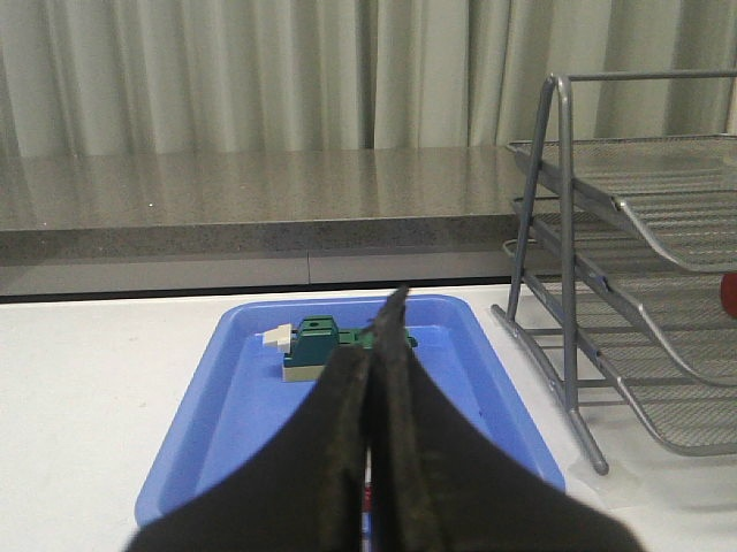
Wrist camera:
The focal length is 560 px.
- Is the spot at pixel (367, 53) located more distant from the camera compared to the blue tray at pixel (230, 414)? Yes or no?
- yes
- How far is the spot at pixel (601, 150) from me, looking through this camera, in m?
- approx. 0.643 m
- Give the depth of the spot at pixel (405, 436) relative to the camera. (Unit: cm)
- approx. 8.0 cm
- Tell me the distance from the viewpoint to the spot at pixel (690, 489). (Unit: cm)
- approx. 38.6 cm
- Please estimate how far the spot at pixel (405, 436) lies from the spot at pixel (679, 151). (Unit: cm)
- approx. 67.5 cm
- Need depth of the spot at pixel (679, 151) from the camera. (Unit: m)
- approx. 0.643 m
